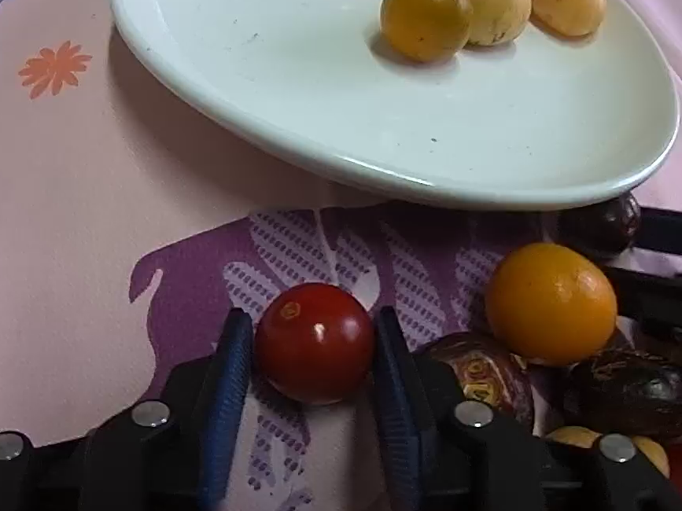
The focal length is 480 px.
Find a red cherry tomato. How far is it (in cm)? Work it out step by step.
Location: (315, 338)
Edge pixels: (264, 313), (366, 374)
Size in pixels = sqrt((366 - 264)**2 + (374 - 313)**2) = 119 px
Physical size ~ 2.8 cm
Depth = focal length * physical size / size in pixels = 480 * 2.8 / 119 = 11.3 cm
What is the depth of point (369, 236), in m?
0.153
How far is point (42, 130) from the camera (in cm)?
16.1
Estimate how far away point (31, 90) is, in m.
0.171
